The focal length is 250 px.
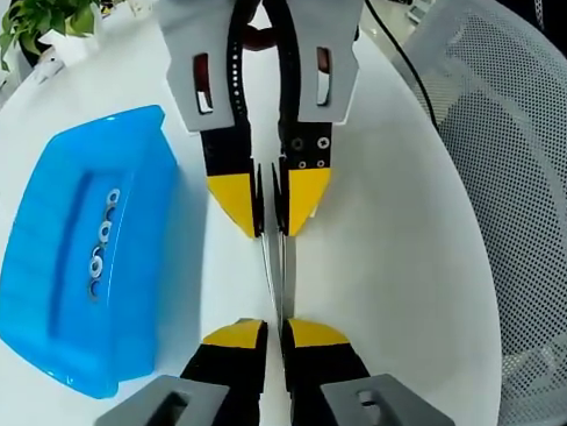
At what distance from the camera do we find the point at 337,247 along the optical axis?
0.473ft

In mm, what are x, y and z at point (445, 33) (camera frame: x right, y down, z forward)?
(197, -211, 184)

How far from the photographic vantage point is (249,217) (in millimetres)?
124

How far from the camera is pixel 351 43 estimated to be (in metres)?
0.082

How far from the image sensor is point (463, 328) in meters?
0.115

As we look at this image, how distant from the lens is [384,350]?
11.4 centimetres

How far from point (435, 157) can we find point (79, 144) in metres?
0.297

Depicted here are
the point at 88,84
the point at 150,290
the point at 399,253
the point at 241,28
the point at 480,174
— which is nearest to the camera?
the point at 241,28

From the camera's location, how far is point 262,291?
0.434 ft

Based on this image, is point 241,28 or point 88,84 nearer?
point 241,28

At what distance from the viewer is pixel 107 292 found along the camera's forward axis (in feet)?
0.262

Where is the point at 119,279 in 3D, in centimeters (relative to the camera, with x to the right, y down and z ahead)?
(-7.3, 3.1, 9.0)

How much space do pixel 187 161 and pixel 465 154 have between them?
10.71 inches

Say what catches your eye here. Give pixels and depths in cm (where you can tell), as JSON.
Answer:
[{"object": "tweezers", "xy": [281, 283], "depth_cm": 13.5}, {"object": "mesh-backed chair", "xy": [524, 221]}]

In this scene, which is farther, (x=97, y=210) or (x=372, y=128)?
(x=372, y=128)

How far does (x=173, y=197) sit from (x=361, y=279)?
136mm

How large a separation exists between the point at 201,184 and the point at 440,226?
0.173 meters

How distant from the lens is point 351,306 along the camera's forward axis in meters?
0.128
